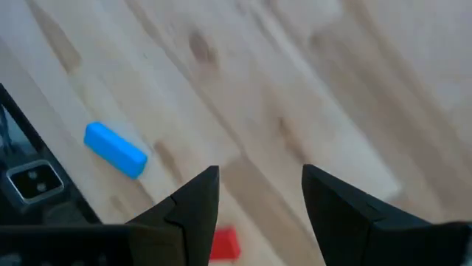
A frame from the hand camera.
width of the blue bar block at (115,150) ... 1.1 inches
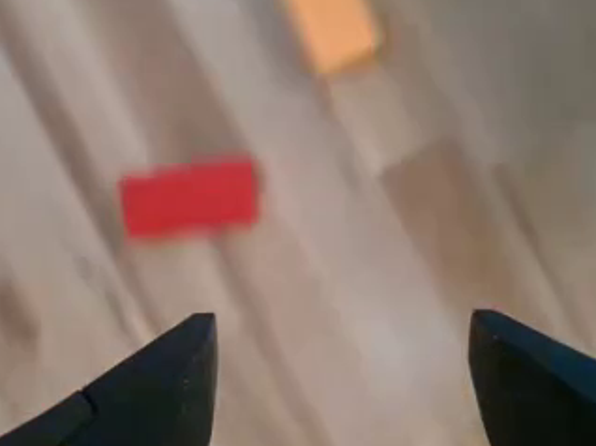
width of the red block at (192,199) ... 1.3 inches
